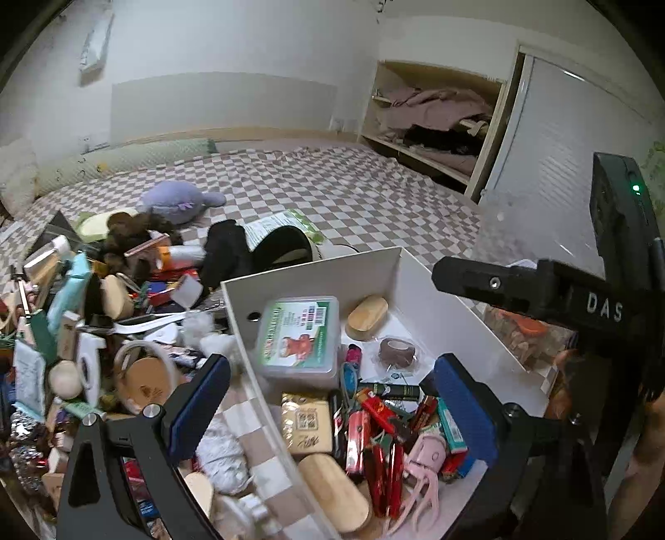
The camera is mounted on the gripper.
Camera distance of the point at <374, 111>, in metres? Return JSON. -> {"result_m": 1.267}
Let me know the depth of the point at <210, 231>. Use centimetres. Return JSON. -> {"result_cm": 47.5}
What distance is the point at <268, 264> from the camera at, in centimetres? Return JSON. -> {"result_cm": 41.7}
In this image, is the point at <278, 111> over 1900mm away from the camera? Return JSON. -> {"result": false}
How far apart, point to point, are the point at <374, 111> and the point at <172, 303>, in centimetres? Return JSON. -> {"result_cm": 151.4}
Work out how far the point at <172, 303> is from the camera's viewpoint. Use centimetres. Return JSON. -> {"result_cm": 33.6}
